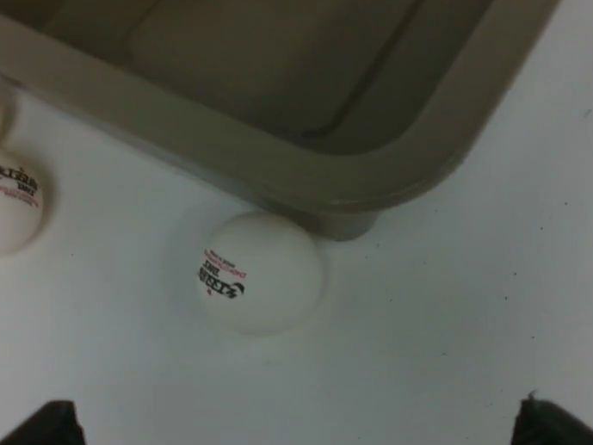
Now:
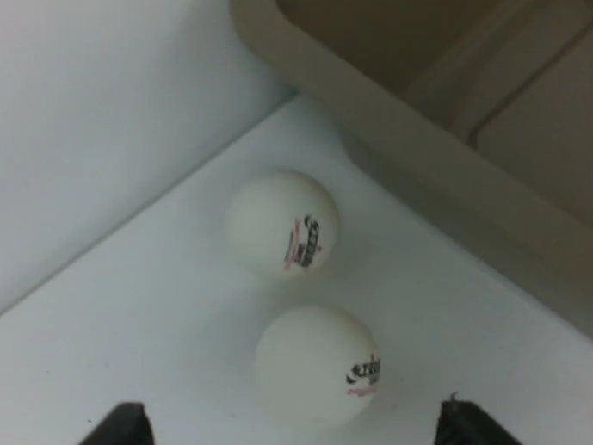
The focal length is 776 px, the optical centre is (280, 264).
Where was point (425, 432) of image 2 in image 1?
[106, 257]
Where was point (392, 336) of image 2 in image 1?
[75, 182]
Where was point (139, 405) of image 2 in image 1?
on the gripper
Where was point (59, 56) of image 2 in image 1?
out of view
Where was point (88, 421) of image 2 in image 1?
out of view
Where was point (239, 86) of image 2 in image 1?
out of view
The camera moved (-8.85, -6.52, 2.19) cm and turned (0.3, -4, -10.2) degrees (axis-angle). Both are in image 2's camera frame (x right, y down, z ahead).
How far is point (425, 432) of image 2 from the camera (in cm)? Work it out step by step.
Match in image 1: (106, 257)
Lens distortion: small
Without the rotation = (106, 257) rotated by (-0.3, 4, 10.2) degrees = (165, 236)
Disparity in x = 165 − 425 = -260 px
Pixels from centre = 165 − 280 = -115 px
Depth = (focal length × move right − pixels from centre × move ahead) / disparity = (776 × (-8.85) − (-115) × 2.19) / (-260) = (-6867.6 − (-251.85)) / (-260) = -6615.75 / (-260) = 25.4 cm
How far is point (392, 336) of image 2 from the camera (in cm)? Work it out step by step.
Match in image 1: (75, 182)
Lens distortion: small
Without the rotation = (75, 182) rotated by (-0.3, 4, 10.2) degrees = (149, 158)
Disparity in x = 149 − 392 = -243 px
Pixels from centre = 149 − 280 = -131 px
Depth = (focal length × move right − pixels from centre × move ahead) / disparity = (776 × (-8.85) − (-131) × 2.19) / (-243) = (-6867.6 − (-286.89)) / (-243) = -6580.71 / (-243) = 27.1 cm
